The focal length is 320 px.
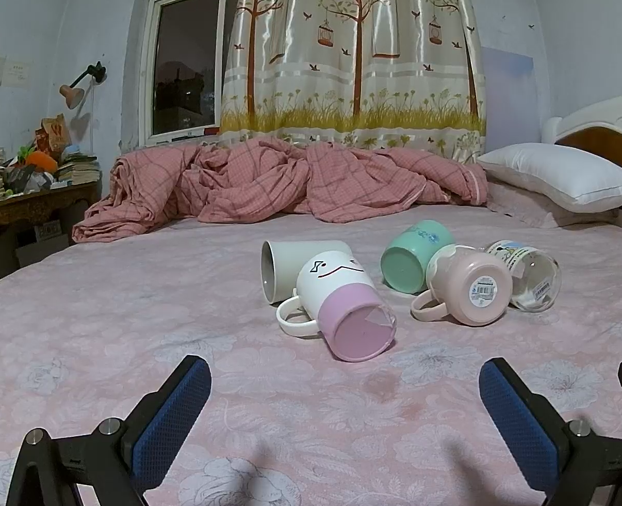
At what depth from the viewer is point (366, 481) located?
136 millimetres

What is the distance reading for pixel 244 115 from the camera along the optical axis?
1.269m

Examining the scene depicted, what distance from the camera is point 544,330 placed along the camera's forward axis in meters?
0.265

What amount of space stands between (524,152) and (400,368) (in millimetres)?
1051

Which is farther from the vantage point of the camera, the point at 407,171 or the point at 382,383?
the point at 407,171

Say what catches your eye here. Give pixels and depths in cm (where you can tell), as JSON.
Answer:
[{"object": "clear glass cup", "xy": [530, 273]}, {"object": "cluttered desk", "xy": [10, 190]}, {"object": "crumpled pink quilt", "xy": [283, 180], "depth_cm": 103.8}, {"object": "white pillow", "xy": [561, 175], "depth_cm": 69.7}, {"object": "plain white cup", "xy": [288, 265], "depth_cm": 38.0}, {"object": "pale pink mug", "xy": [471, 286], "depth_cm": 29.7}]

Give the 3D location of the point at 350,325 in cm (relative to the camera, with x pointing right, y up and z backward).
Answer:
(3.3, -6.0, -26.0)

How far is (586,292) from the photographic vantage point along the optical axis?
1.098 feet

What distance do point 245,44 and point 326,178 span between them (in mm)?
781

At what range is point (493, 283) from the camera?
0.296 metres

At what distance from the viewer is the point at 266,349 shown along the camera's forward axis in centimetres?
28.8

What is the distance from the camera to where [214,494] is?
5.00 inches

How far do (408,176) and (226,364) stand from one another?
1.006 m

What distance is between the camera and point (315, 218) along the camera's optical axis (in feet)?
3.311

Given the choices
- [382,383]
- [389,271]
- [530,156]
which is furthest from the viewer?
[530,156]

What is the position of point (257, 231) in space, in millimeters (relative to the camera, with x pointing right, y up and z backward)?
(-146, 60, -858)

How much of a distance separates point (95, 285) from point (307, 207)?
28.89 inches

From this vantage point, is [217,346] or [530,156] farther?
[530,156]
